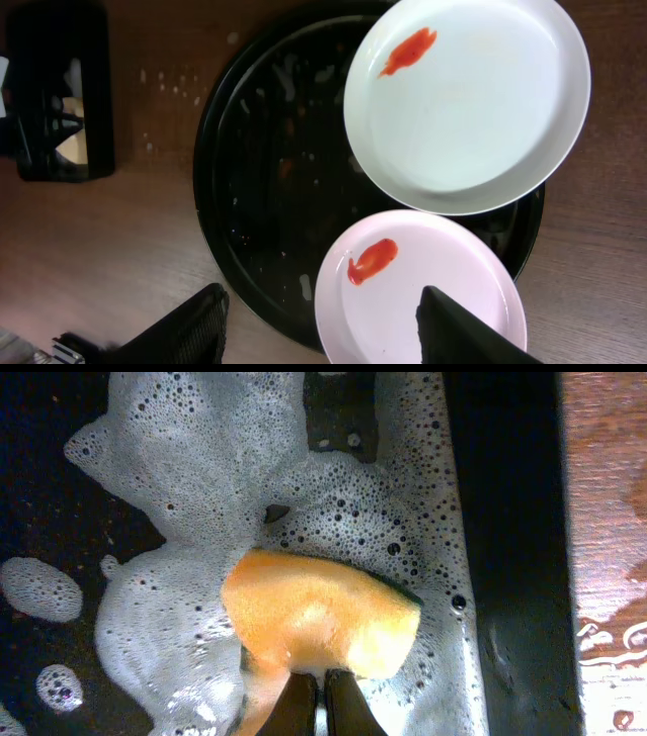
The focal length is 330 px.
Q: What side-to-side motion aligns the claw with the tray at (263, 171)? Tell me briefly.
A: Probably 2.7 inches to the left.
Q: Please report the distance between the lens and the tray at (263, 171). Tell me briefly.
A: 15.0 inches or so.
